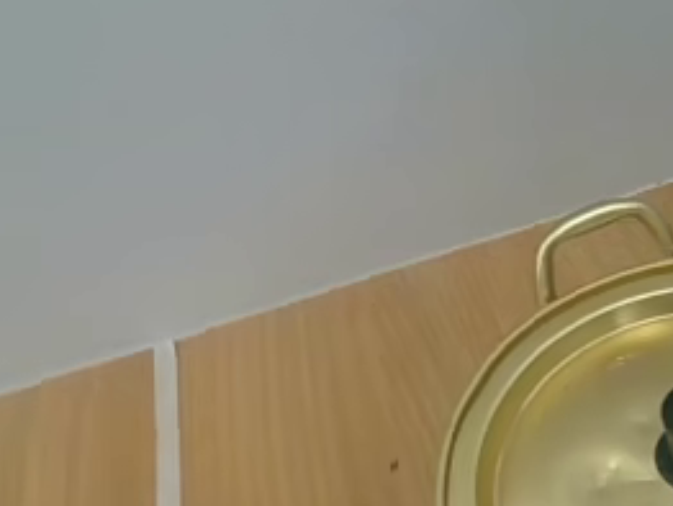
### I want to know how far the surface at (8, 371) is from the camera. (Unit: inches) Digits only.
21

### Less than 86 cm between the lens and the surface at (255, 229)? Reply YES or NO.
YES

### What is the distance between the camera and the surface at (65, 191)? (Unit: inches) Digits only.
18

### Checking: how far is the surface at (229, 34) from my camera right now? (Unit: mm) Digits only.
411

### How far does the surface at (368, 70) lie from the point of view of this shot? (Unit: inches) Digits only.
17

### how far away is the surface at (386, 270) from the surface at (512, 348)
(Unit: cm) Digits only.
16

